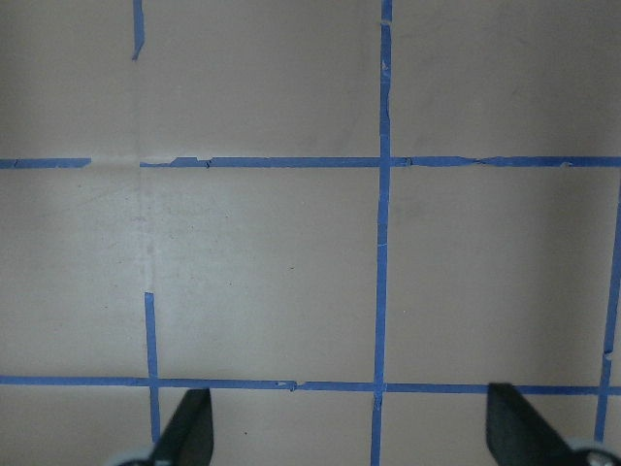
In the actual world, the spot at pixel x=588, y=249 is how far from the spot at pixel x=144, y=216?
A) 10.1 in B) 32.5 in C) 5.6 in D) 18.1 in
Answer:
D
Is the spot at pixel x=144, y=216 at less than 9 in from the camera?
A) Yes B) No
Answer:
B
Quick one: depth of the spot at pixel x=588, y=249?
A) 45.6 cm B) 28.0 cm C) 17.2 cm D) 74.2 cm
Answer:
A
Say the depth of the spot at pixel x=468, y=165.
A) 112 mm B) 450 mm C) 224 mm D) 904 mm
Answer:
B
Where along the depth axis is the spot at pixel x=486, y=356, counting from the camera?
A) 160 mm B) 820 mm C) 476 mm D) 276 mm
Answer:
C
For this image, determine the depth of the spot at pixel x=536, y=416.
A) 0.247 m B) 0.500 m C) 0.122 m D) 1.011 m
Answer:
C
